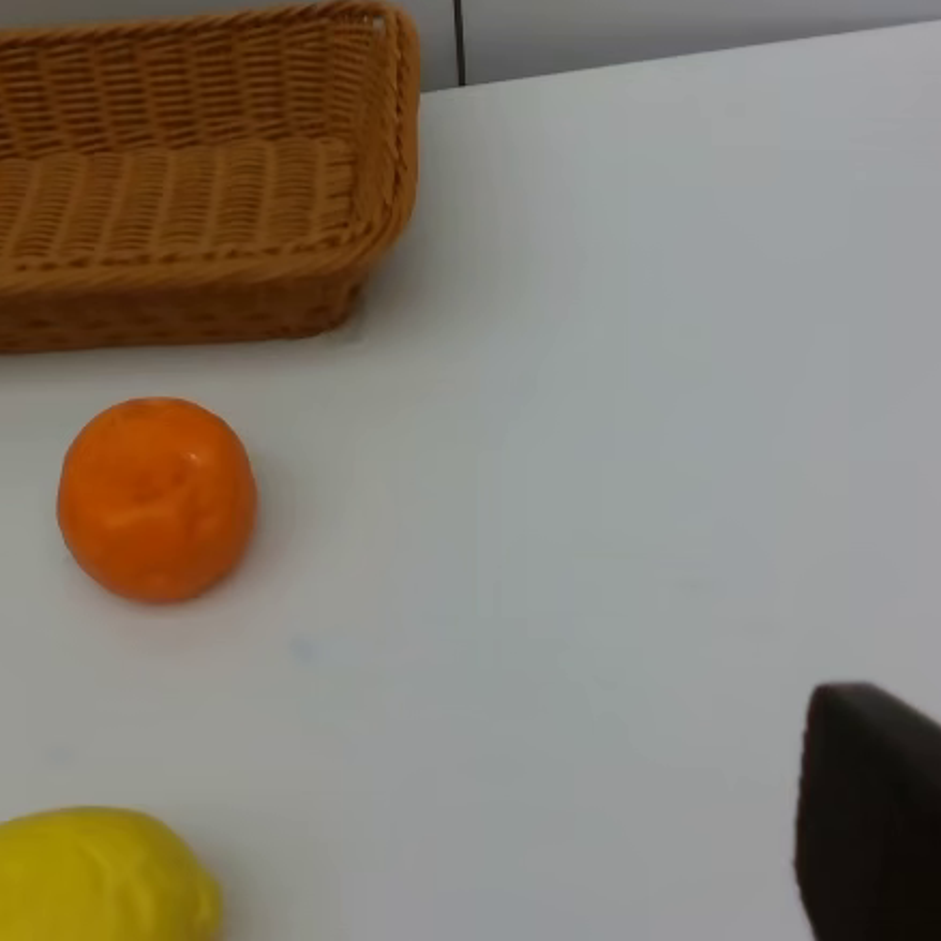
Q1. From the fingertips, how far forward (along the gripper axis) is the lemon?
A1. Looks like 175 mm.

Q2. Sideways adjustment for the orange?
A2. Best guess: 44 mm left.

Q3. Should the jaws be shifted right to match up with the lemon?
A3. no

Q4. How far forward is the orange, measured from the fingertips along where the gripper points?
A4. 303 mm ahead.

